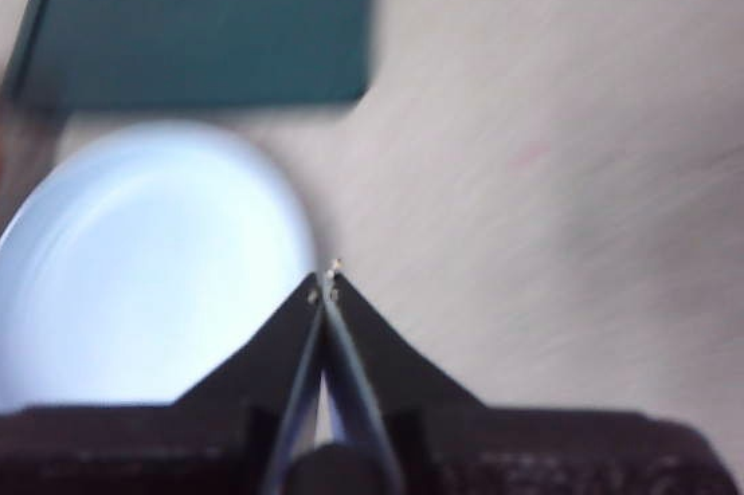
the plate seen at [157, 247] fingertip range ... 26.0 centimetres
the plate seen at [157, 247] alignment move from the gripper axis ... 10.0 centimetres to the left / 10.1 centimetres down
